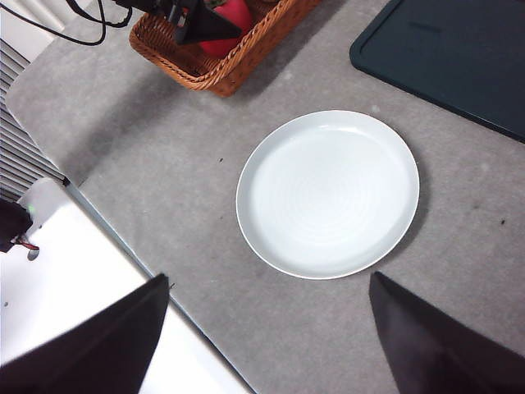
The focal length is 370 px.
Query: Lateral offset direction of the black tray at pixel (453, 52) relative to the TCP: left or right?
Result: For alignment with the black tray at pixel (453, 52), the direction of travel is right.
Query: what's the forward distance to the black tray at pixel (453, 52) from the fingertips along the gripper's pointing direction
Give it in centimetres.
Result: Looking down the gripper's axis, the fingertips are behind the black tray at pixel (453, 52) by 32.1 cm.
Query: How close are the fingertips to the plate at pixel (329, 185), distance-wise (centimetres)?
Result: The gap from the gripper tips to the plate at pixel (329, 185) is around 27.3 cm.
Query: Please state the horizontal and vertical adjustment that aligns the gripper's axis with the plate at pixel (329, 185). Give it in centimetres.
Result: To center the plate at pixel (329, 185) on the tool axis, the gripper moves 6.3 cm to the right and 5.7 cm down.
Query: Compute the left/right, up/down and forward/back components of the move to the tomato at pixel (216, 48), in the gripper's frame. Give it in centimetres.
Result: The TCP reaches the tomato at pixel (216, 48) after a tool-frame translation of 6.8 cm to the left, 7.6 cm up and 40.8 cm forward.
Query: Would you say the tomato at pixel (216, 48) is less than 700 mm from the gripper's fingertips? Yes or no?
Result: Yes
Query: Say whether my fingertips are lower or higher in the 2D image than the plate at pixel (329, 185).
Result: In the 2D image, the fingertips appear lower than the plate at pixel (329, 185).
